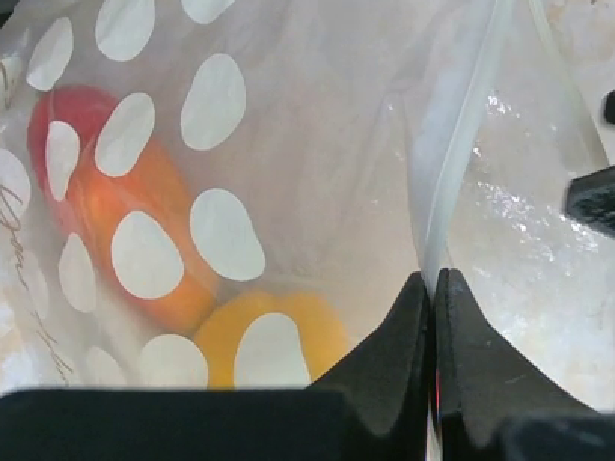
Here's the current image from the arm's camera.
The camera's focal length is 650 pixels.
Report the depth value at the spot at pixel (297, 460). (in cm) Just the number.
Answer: 3.3
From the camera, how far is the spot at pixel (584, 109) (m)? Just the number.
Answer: 0.348
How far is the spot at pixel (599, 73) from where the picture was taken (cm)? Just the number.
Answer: 35.0
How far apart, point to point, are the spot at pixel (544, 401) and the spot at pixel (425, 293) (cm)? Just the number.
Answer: 5.4
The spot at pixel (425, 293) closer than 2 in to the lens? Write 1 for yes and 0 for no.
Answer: 0
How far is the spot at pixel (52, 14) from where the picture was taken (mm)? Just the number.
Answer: 327
